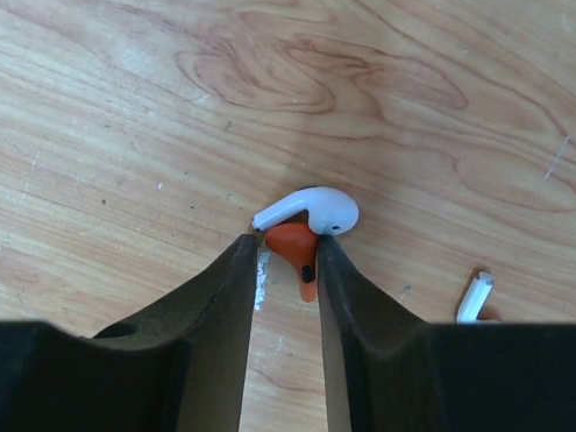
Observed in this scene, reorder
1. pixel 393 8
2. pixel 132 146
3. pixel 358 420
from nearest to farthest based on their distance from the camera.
1. pixel 358 420
2. pixel 393 8
3. pixel 132 146

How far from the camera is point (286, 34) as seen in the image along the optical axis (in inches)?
4.72

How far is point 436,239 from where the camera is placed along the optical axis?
0.487 feet

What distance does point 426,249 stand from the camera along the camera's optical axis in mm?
151

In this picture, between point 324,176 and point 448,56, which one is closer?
point 448,56

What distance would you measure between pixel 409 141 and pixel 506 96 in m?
0.030

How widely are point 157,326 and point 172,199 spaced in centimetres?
7.6

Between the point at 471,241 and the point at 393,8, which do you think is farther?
the point at 471,241

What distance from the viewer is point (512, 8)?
112mm

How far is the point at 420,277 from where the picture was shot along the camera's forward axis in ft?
0.514

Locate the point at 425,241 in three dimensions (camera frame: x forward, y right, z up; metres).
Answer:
(0.149, 0.046, -0.008)

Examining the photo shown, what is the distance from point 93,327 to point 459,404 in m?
0.173

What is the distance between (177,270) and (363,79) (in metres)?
0.091

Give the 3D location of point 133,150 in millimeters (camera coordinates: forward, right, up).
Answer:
(140, -48, 20)

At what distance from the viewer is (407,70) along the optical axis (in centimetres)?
12.2

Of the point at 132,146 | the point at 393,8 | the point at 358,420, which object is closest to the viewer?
the point at 358,420

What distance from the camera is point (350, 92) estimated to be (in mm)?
126

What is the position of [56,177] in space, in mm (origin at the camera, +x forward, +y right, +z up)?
(147, -74, 12)

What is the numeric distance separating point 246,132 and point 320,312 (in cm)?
6.5

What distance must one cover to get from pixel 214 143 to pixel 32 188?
64 millimetres

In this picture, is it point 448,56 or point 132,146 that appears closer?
point 448,56

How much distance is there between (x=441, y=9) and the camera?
114 mm

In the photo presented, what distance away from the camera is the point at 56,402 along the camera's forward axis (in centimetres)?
4.0
